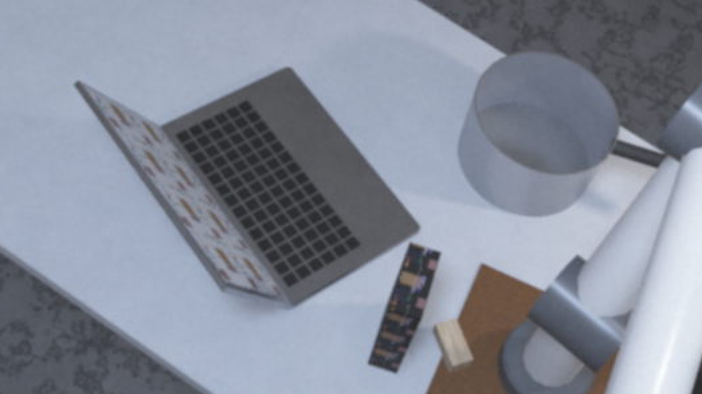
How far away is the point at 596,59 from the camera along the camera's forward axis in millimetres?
2460

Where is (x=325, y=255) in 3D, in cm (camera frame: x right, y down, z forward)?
(-3.2, 7.4, 130.3)

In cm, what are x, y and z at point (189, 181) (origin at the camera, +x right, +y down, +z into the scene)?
(-19.7, -1.9, 128.6)

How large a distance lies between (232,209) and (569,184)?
43.5cm

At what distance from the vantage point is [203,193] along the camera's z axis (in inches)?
51.11

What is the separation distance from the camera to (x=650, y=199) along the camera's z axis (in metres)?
0.99

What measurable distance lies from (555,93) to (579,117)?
0.05 meters

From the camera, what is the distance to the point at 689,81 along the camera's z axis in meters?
2.46

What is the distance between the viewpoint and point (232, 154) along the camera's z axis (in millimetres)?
1362

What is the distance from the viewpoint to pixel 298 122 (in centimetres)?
140.3

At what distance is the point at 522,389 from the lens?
1.22 m

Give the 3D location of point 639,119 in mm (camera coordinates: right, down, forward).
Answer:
(682, -183, 2381)

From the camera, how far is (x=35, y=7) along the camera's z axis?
1.46 m

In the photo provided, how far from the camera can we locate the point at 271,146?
1.38 meters
